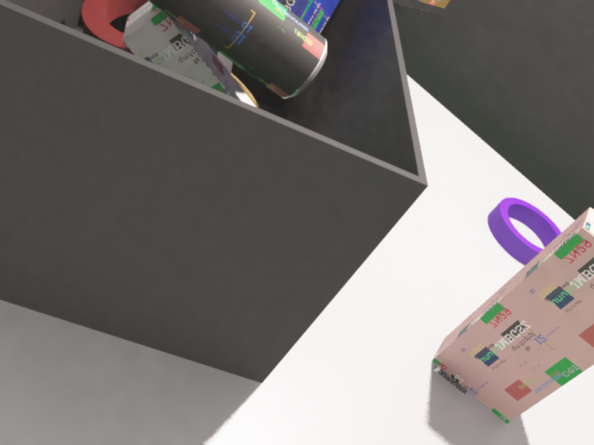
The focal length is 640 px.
Q1. What's the range from the camera to the box at pixel (553, 318)?
A1. 516 mm

Q2. How much is the distance from the box at pixel (553, 318) to the bolt at pixel (449, 379)?
A2. 112 mm

Q3. distance from camera to the bolt at pixel (449, 379)?
A3. 579 mm

Q4. With the surface at (348, 162) as zero, what's the depth of the surface at (422, 338)?
A4. 265 mm

Q5. how far the surface at (422, 338) from the surface at (238, 93)
A5. 287 mm

Q6. Guess how far the surface at (137, 69) is from the lens.
A6. 307 mm

Q7. i need the depth for the surface at (238, 93)
A7. 512 mm

